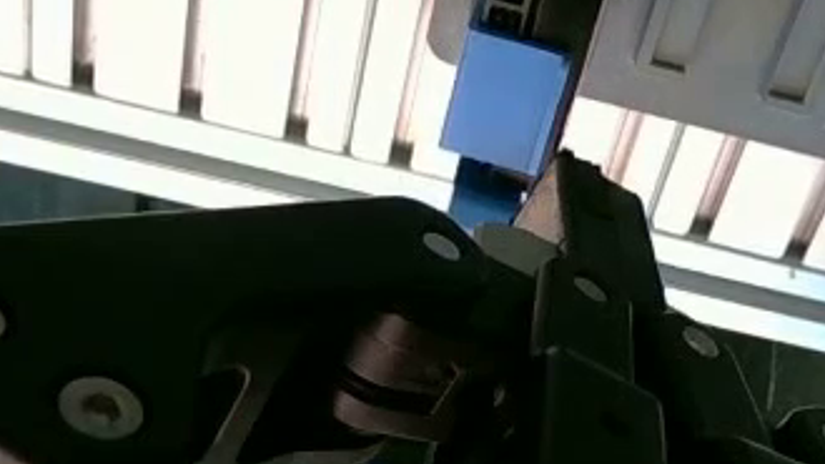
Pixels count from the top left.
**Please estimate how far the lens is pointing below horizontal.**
about 59 degrees

